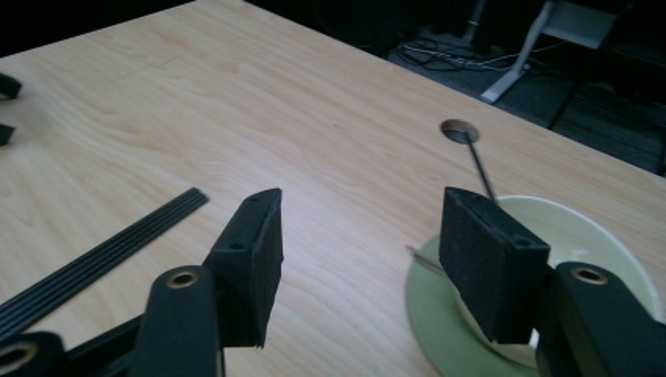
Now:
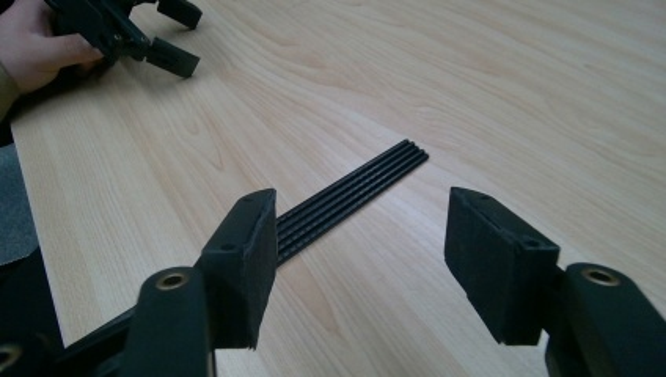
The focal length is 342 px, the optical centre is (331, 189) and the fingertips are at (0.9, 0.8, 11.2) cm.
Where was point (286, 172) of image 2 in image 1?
[92, 221]
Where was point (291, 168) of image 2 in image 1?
[97, 218]
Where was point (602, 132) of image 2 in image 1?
[331, 171]
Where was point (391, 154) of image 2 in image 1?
[181, 199]
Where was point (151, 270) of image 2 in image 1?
out of view
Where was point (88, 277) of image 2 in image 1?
out of view
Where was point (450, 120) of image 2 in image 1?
[231, 169]
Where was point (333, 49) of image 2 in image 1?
[150, 116]
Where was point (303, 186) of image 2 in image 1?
[105, 231]
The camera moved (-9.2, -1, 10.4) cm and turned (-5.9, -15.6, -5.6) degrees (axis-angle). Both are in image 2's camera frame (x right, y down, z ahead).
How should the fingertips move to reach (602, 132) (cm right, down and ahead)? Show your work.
Same point in image 1: (331, 171)
Lens distortion: small
Without the rotation = (331, 171) rotated by (5.9, 15.6, 5.6) degrees = (431, 139)
Shift in x = 431 - 602 = -171 px
Pixels from centre = 431 - 331 = 100 px
Depth = (focal length * move right - pixels from centre * move ahead) / shift = (342 * (-9.2) - 100 * 10.4) / (-171) = (-3146.4 - 1040) / (-171) = -4186.4 / (-171) = 24.5 cm
Right of the camera ≈ 19.6 cm
Down from the camera ≈ -4.1 cm
Offset = (right, down, depth) - fingertips = (19.6, -4.1, 24.5) - (0.9, 0.8, 11.2) = (18.7, -4.9, 13.3) cm
Between the fingers? no
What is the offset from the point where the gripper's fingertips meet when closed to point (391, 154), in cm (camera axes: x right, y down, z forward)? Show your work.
Same point in image 1: (181, 199)
Lens distortion: small
Without the rotation = (181, 199) rotated by (5.9, 15.6, 5.6) degrees = (283, 155)
Shift in x = 283 - 391 = -108 px
Pixels from centre = 283 - 331 = -48 px
Depth = (focal length * move right - pixels from centre * move ahead) / shift = (342 * (-9.2) - (-48) * 10.4) / (-108) = (-3146.4 - (-499.2)) / (-108) = -2647.2 / (-108) = 24.5 cm
Right of the camera = (x - centre x) * depth / focal length = (391 - 331) * 24.5 / 342 = 4.3 cm
Down from the camera = (y - centre y) * depth / focal length = (154 - 189) * 24.5 / 342 = -2.5 cm
Offset = (right, down, depth) - fingertips = (4.3, -2.5, 24.5) - (0.9, 0.8, 11.2) = (3.4, -3.3, 13.3) cm
Between the fingers? no
